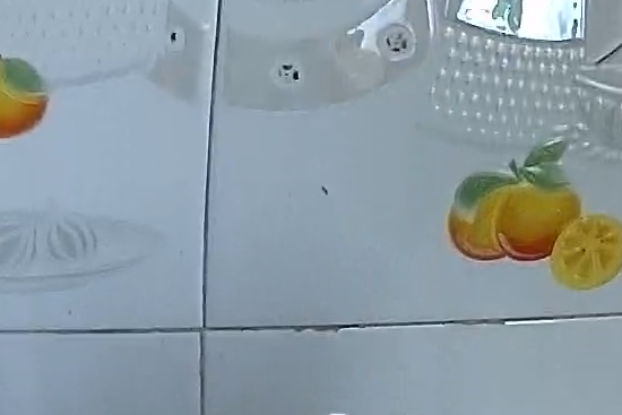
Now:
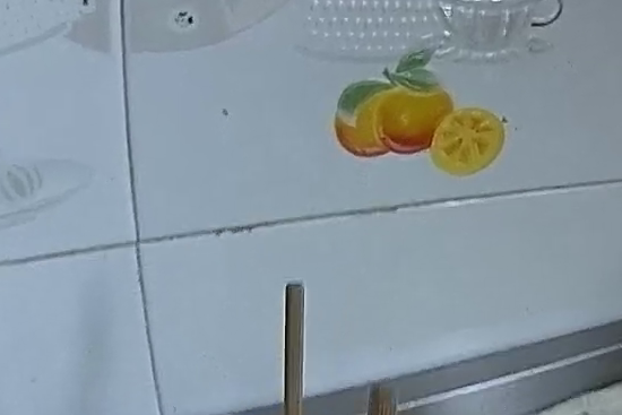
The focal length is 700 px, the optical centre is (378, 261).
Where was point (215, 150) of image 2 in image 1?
[307, 234]
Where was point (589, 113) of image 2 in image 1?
out of view
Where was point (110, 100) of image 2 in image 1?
[190, 158]
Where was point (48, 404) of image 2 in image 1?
out of view
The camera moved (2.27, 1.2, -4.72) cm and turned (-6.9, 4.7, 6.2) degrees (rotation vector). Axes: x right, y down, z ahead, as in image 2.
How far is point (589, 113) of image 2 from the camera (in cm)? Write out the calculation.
Same point in image 1: out of view, so can't triangulate
Depth by eye ≈ 39.9 cm
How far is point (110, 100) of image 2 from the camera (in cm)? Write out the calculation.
Same point in image 1: (190, 158)
Lens distortion: too large to triangulate
Depth by eye ≈ 28.3 cm
